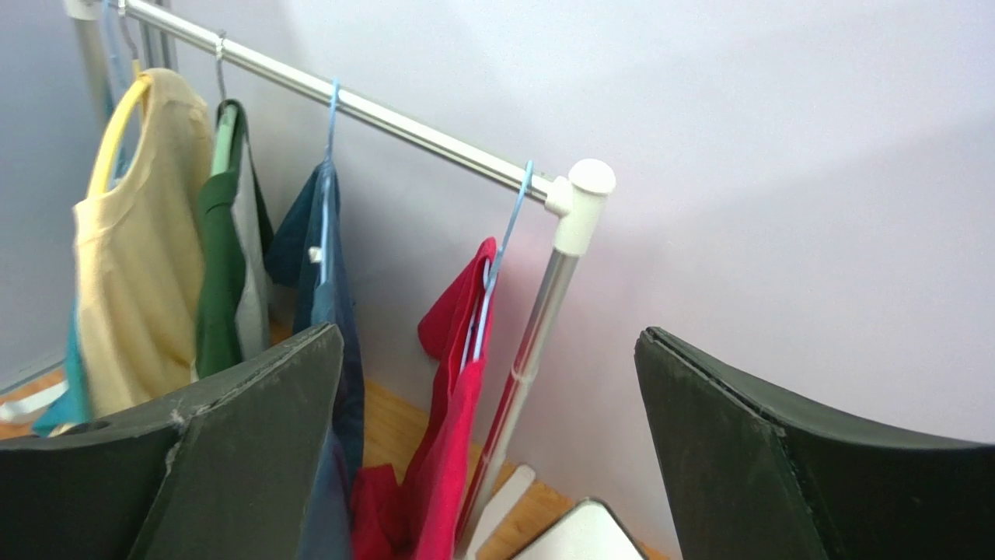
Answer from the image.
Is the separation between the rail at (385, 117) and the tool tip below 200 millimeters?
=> No
